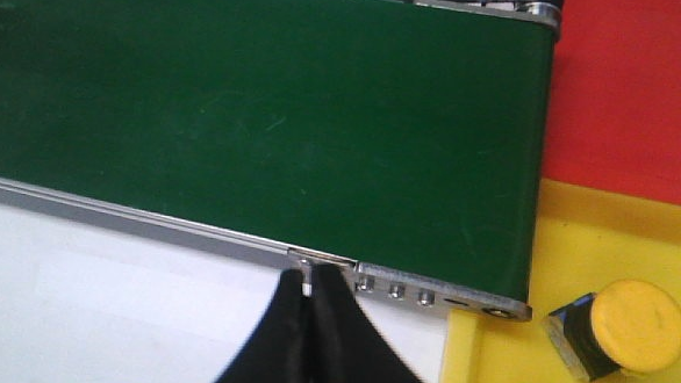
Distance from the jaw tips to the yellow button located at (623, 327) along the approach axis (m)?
0.105 meters.

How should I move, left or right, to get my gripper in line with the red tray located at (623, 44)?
Right.

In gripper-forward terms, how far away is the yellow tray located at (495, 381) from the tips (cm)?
14.8 centimeters.

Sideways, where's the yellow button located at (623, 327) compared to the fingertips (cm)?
13.0 centimeters to the right.

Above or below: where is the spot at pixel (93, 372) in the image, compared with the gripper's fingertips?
Below.

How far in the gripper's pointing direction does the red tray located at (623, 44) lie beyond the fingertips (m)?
0.284 meters.

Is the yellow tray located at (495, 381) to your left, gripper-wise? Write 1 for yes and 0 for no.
0

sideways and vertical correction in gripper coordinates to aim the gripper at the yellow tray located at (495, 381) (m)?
0.097 meters to the right / 0.148 meters down.

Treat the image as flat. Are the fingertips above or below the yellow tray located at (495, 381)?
Above.

